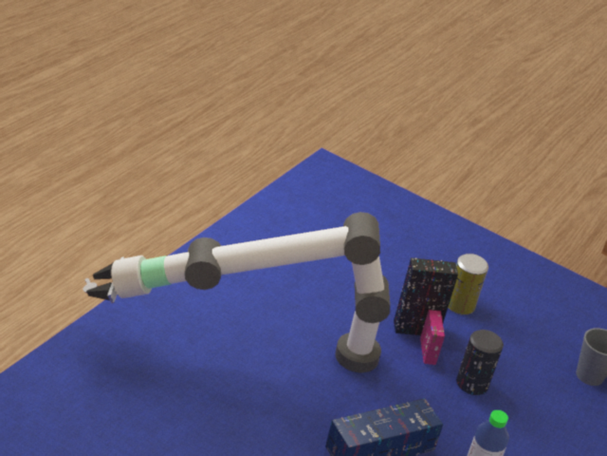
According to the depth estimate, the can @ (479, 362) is 221 centimetres from the camera.
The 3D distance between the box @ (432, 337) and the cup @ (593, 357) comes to 33 centimetres.
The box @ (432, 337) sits 227 centimetres from the camera.
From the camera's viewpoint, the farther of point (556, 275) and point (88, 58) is point (88, 58).
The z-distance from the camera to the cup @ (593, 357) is 230 centimetres.
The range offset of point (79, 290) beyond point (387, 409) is 155 centimetres.
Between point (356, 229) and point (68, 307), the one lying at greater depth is point (68, 307).
